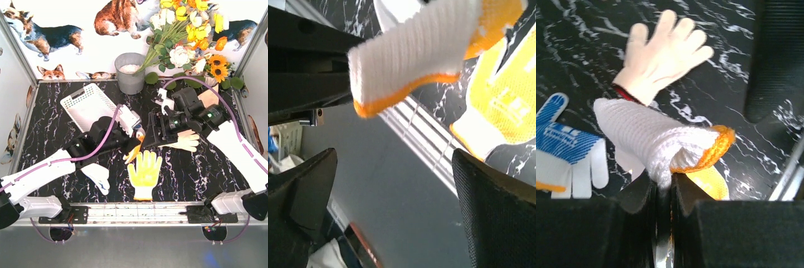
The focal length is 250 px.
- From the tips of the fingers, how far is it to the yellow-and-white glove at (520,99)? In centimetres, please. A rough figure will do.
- roughly 26 centimeters
